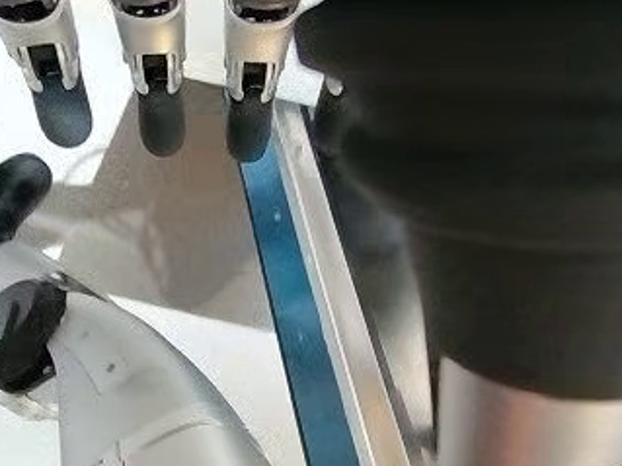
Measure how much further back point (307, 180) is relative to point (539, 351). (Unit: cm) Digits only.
45.4

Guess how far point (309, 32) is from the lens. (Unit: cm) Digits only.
7.2

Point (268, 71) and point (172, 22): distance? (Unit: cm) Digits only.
3.0

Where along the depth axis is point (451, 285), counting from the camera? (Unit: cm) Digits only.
7.6

